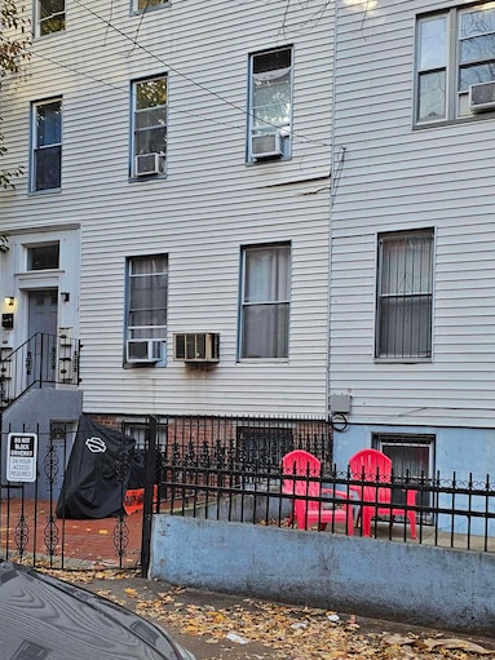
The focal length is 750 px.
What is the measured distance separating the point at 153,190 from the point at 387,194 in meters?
4.47

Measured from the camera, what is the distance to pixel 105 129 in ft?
47.9

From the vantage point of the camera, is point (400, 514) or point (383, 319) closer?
point (400, 514)

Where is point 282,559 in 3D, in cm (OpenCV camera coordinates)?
(31, 208, 665)

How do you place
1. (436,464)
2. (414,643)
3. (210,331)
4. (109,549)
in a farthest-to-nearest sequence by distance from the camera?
(210,331)
(436,464)
(109,549)
(414,643)

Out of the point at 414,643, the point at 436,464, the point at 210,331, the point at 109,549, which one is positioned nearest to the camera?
the point at 414,643

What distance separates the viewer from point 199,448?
11897 millimetres

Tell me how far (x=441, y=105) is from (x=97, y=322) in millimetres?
7106

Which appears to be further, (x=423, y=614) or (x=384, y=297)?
(x=384, y=297)

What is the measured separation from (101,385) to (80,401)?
1.74ft

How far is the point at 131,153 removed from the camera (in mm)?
14333

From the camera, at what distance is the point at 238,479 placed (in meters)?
8.28

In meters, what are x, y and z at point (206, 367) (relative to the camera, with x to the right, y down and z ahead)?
(-0.73, 0.66, 13.05)

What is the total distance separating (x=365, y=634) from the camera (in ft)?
19.3

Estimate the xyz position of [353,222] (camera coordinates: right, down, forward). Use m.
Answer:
(1.66, -1.67, 12.06)

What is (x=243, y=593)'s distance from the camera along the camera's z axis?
22.2 ft

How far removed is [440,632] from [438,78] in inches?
340

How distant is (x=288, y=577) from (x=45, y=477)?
25.9 feet

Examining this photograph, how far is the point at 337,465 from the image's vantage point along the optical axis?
11.5 metres

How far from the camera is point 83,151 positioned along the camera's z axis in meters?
14.8

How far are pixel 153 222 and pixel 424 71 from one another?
17.2ft

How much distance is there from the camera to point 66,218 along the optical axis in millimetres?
14856

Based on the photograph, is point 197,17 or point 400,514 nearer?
point 400,514
